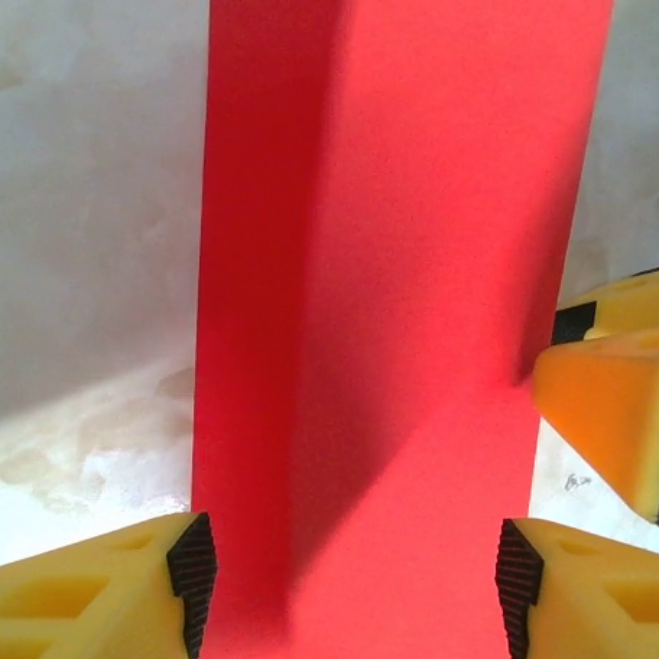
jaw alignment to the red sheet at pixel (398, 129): 8 mm right, 60 mm up
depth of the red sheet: 110 mm
